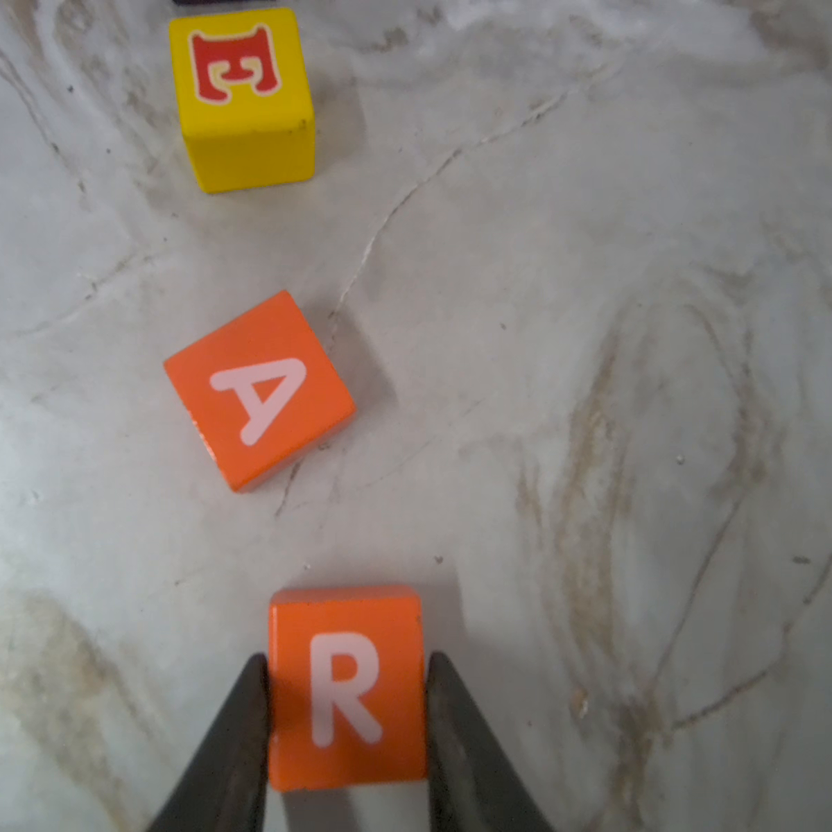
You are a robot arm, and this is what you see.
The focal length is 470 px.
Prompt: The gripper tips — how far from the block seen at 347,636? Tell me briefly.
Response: Estimated at 0.014 m.

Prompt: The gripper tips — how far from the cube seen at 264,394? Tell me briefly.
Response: Estimated at 0.057 m.

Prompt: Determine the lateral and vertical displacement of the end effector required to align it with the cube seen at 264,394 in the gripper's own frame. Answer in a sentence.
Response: Go 0.018 m to the left and 0.049 m up.

